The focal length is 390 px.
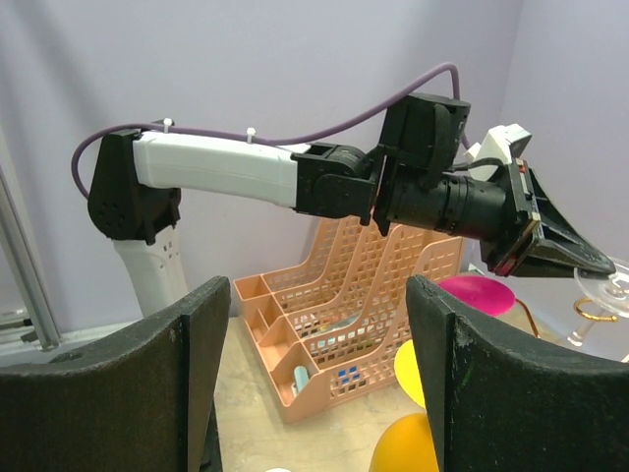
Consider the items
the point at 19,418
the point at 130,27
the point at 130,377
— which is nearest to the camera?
the point at 19,418

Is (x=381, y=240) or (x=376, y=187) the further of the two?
(x=381, y=240)

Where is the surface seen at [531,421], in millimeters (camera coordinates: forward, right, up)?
(62, 34, -29)

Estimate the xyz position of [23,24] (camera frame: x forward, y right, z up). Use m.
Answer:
(0.592, -0.462, 0.336)

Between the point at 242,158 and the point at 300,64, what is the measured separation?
0.450m

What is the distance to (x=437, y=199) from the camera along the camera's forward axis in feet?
1.142

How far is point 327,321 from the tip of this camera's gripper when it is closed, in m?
0.661

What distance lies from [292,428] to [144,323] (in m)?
0.590

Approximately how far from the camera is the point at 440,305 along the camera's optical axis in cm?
10.9

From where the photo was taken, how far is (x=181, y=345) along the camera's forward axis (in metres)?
0.098

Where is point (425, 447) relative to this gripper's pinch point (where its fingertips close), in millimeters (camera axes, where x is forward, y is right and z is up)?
(134, 78, -137)

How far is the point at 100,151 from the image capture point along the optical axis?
38.9 centimetres

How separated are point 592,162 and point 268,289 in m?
0.684

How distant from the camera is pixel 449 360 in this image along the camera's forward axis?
100 millimetres

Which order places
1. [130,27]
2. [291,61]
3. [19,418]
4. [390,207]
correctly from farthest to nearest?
[291,61]
[130,27]
[390,207]
[19,418]

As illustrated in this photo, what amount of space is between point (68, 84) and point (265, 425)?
2.144 feet

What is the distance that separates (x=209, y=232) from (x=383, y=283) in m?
0.386

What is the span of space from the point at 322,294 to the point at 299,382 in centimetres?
25.7

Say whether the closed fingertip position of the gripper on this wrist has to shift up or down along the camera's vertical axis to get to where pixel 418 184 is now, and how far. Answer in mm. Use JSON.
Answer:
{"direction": "up", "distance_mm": 67}

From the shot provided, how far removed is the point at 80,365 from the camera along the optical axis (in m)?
0.065

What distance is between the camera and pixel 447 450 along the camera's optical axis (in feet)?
0.335

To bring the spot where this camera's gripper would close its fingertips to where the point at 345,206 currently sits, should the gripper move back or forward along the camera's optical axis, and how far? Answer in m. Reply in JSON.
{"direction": "forward", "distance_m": 0.209}

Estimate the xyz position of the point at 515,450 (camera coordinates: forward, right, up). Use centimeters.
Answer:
(7.1, 3.6, -3.9)

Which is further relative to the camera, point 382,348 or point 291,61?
point 291,61

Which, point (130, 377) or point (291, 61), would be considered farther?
point (291, 61)

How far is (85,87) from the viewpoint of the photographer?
64.9cm

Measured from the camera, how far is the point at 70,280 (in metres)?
0.777
